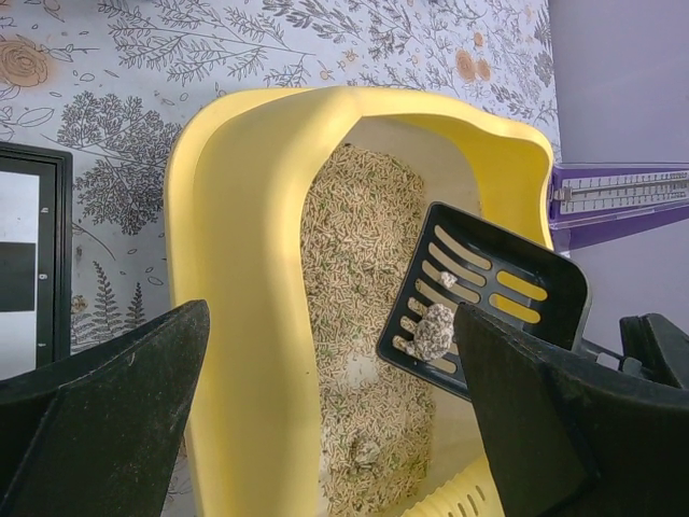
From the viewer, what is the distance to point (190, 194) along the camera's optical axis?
0.207m

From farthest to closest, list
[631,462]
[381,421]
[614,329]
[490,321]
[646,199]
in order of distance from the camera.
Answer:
[614,329], [646,199], [381,421], [490,321], [631,462]

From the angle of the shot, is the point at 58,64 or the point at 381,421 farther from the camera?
the point at 381,421

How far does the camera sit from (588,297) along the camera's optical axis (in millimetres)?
246

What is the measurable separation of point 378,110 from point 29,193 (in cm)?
18.6

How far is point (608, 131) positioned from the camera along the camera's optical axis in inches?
25.58

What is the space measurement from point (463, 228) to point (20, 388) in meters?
0.226

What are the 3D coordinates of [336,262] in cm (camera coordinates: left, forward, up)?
(0.0, 33.8, 0.0)

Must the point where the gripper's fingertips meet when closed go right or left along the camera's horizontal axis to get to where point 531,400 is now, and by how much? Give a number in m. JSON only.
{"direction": "right", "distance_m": 0.044}

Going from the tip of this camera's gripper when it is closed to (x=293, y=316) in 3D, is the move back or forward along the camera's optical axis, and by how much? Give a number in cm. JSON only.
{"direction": "forward", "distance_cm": 2.0}

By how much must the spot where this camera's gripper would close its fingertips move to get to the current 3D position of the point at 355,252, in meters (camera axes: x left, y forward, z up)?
(-0.018, 0.198, 0.026)

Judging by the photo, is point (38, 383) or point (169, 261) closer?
point (38, 383)

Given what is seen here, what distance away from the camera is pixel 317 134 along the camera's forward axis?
0.558 ft

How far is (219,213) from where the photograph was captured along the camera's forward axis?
19.3 cm

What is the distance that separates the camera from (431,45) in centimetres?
47.5

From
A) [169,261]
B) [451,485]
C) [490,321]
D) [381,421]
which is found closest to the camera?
[490,321]

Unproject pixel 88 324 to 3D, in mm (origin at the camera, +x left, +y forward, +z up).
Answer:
(147, 249, -37)

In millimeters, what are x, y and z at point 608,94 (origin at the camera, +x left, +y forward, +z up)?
(-424, 649, 261)

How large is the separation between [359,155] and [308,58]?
0.328 feet

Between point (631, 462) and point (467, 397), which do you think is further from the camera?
point (467, 397)

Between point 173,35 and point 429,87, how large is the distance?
27.9 cm

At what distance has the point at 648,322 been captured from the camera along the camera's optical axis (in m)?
0.248

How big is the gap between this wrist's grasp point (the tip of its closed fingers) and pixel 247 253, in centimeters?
5.2

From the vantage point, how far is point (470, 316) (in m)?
0.134

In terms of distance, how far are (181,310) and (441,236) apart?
0.164 metres

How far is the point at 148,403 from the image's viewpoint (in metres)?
0.102

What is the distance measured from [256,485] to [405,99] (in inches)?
7.86
